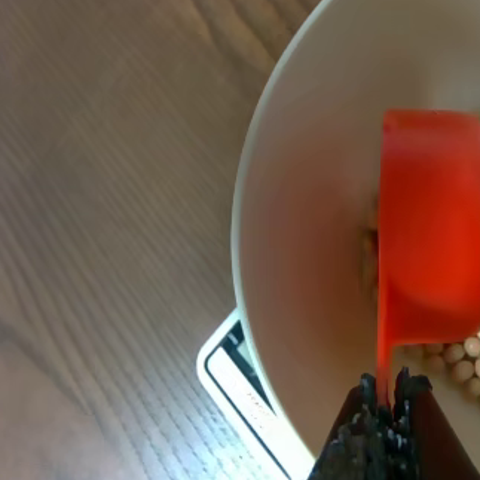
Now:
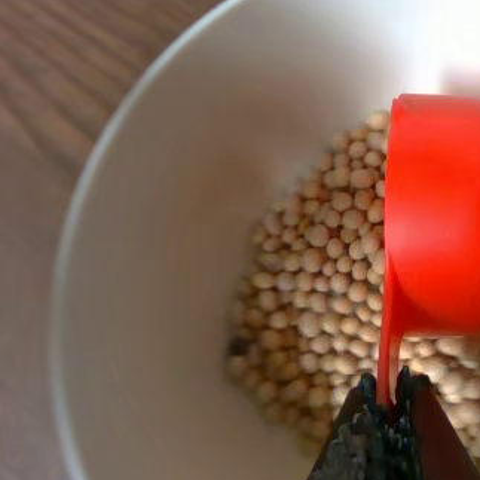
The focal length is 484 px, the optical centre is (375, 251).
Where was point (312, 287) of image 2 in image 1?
hidden
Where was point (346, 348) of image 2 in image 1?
hidden
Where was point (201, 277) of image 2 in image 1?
[359, 173]
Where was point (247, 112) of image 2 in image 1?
[440, 23]
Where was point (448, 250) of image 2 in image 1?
moved
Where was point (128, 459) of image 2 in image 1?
[284, 307]
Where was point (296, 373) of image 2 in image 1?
hidden
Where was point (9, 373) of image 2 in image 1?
[155, 236]
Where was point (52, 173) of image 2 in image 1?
[221, 66]
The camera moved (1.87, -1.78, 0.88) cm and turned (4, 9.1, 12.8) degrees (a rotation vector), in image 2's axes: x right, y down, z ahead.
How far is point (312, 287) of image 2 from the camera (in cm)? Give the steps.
Same point in image 1: hidden, so can't triangulate
Depth by eye: about 15.9 cm
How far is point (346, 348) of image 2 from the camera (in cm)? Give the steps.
Same point in image 1: hidden, so can't triangulate
Depth by eye: about 15.5 cm
